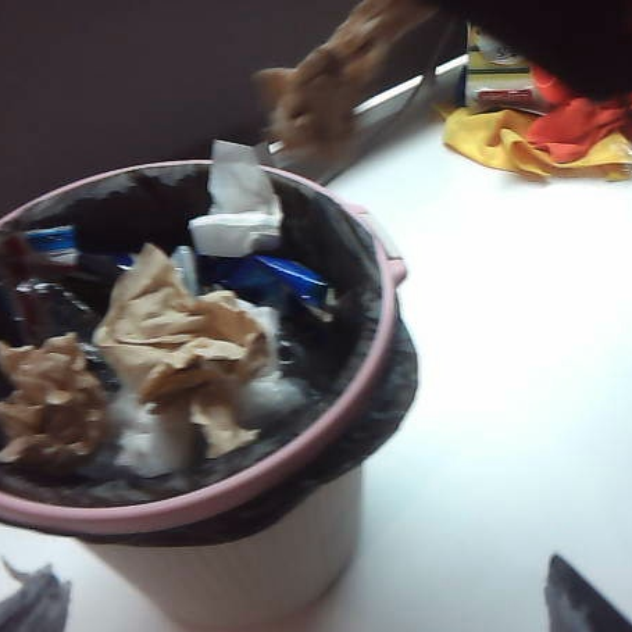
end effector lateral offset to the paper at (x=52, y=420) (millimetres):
129 left
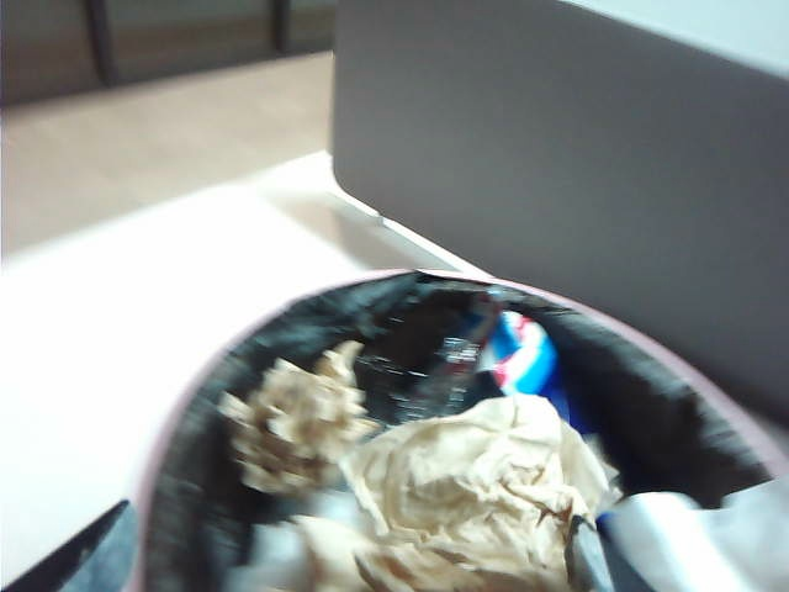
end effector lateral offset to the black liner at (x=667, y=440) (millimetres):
124 right
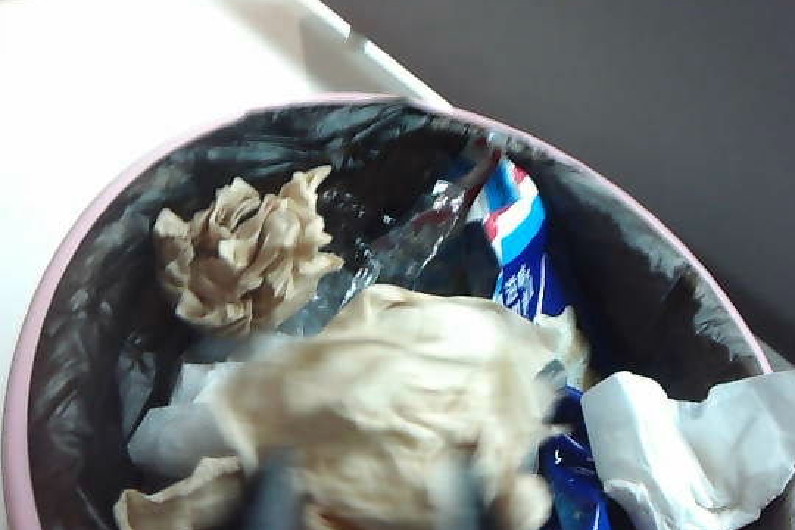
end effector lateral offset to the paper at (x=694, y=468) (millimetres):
91 right
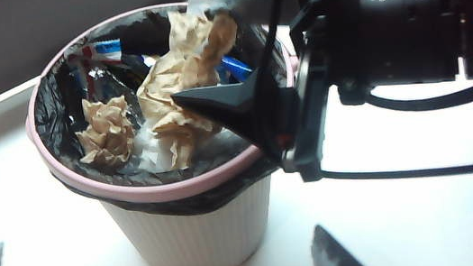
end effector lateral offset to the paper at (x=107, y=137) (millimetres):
64 left
